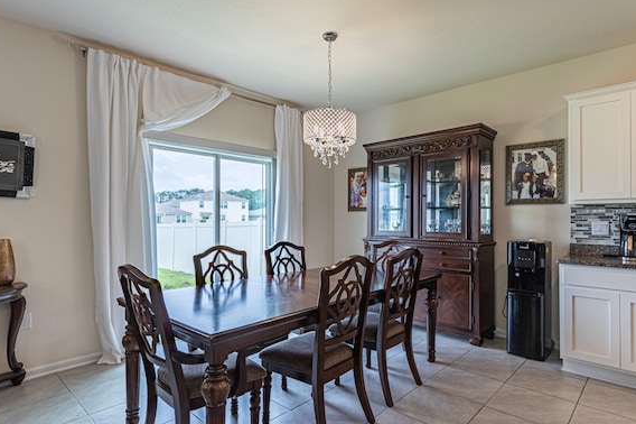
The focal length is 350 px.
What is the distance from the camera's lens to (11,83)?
2.68 meters

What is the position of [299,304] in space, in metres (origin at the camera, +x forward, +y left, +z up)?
(1.92, 0.10, -0.51)

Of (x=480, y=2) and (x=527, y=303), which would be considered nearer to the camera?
(x=480, y=2)

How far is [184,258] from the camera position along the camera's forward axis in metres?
3.63

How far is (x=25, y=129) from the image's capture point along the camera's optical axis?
2.73 m

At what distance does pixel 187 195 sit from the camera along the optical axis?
3674mm

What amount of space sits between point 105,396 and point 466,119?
409 cm

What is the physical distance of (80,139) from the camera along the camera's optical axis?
2.96m

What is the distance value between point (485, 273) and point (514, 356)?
77 cm

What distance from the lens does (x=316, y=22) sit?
103 inches

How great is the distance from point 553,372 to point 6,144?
450cm

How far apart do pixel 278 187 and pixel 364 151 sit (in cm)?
133

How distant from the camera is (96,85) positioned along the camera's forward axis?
2.95 m

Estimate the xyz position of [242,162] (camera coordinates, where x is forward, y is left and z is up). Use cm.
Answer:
(421, 90, 60)

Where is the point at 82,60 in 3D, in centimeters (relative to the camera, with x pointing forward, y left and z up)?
(297, 196, 126)

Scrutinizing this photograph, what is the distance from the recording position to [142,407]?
89.6 inches

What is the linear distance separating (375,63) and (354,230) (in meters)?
2.29

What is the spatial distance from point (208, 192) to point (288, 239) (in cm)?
112

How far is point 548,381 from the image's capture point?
2.56m

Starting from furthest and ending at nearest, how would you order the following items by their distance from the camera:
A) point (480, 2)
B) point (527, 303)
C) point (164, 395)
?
1. point (527, 303)
2. point (480, 2)
3. point (164, 395)

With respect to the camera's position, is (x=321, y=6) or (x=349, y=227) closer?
(x=321, y=6)

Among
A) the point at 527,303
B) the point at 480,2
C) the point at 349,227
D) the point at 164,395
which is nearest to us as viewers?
the point at 164,395

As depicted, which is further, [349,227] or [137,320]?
[349,227]
